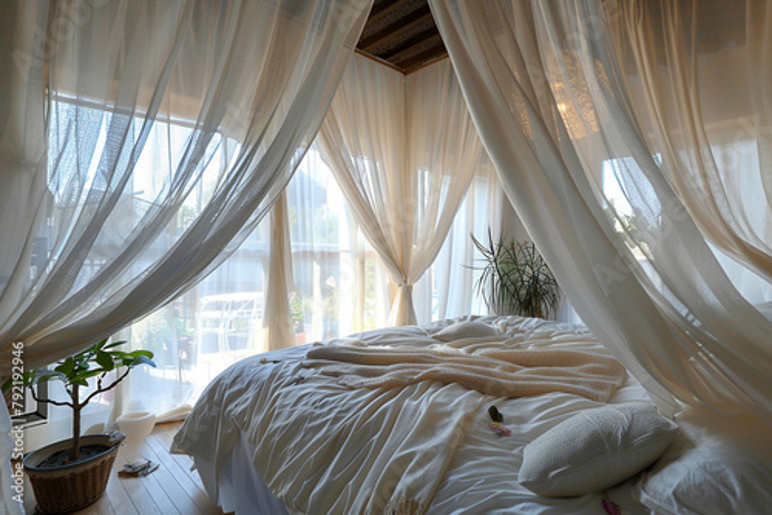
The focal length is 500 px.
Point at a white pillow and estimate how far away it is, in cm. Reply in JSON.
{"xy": [595, 451], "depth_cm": 137.2}
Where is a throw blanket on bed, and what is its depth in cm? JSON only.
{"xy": [473, 370], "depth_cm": 204.7}
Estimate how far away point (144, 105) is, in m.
1.727
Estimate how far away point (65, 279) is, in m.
1.629
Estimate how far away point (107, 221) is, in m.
1.690
